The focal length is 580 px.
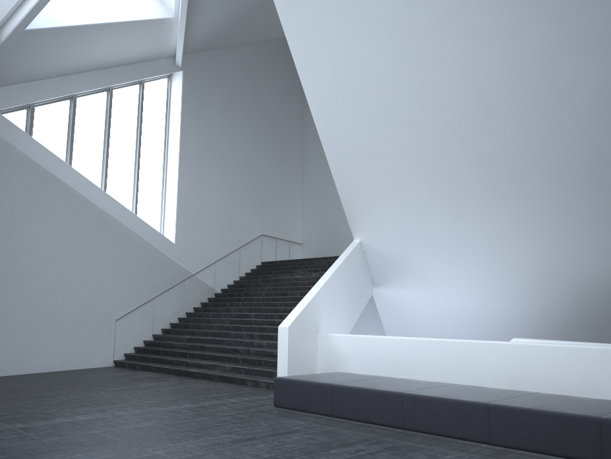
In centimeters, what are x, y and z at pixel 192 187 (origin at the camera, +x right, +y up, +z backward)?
(-382, 142, -1977)

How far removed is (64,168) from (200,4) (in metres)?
6.17

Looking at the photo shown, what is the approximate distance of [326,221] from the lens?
25512mm

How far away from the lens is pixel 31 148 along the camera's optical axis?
47.0 ft

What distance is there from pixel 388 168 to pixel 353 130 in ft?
4.03

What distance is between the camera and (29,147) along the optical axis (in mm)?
14296

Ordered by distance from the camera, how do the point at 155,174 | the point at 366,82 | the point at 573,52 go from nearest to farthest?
the point at 573,52 → the point at 366,82 → the point at 155,174

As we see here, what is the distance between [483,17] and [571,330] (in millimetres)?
8284

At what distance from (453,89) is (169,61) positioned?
11.2m

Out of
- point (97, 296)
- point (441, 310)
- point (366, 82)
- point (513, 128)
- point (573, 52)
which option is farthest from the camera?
point (441, 310)

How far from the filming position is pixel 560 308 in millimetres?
13796

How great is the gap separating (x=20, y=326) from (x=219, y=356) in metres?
4.75

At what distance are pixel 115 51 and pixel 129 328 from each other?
25.6 feet

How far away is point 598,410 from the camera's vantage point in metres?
6.09

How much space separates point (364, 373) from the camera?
12382mm

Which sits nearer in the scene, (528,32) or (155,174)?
(528,32)

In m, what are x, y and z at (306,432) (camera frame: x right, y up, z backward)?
(0.02, -2.62, -7.52)

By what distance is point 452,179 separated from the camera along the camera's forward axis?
12.8 m

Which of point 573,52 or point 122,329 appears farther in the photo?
point 122,329

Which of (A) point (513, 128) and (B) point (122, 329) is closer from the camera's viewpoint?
(A) point (513, 128)

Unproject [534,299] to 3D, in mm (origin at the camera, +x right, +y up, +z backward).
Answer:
(5534, -1678, -14153)

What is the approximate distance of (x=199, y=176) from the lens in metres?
20.1

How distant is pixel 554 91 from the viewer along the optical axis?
31.7ft
